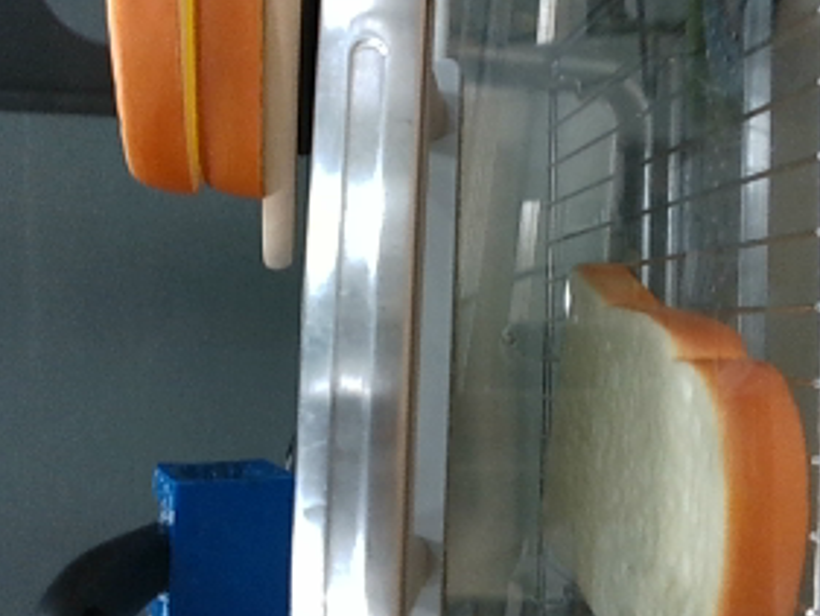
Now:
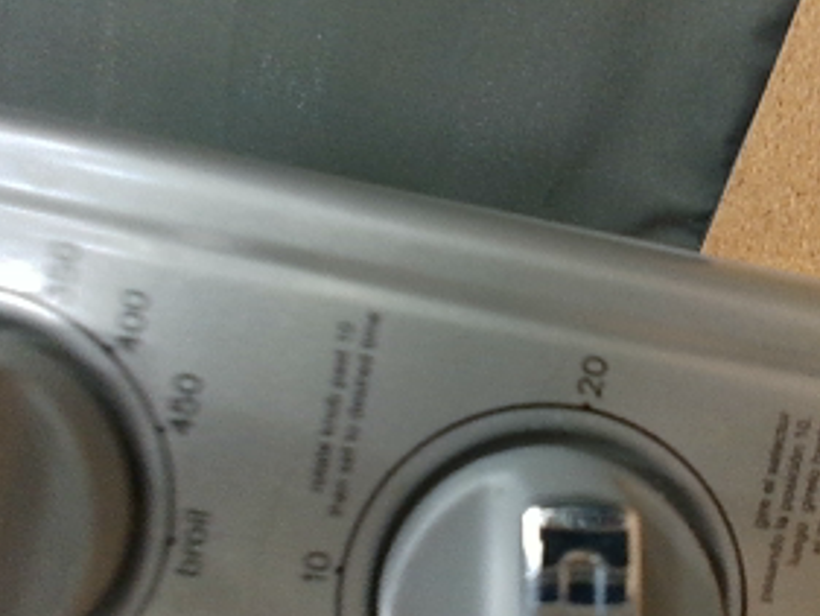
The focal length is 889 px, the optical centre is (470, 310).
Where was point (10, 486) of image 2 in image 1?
out of view
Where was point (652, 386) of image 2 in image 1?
out of view
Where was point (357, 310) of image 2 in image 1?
out of view
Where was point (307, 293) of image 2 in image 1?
out of view
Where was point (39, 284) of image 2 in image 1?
out of view
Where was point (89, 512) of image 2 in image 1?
out of view
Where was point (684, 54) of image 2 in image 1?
out of view
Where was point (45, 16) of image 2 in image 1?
out of view
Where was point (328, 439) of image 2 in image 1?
out of view
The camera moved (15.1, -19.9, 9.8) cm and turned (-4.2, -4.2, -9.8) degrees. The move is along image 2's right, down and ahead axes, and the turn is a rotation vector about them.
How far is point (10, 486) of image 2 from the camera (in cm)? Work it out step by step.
Match in image 1: out of view, so can't triangulate
Depth ≈ 8.5 cm
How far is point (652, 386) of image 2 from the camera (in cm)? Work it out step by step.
Match in image 1: out of view, so can't triangulate
Depth ≈ 9.3 cm
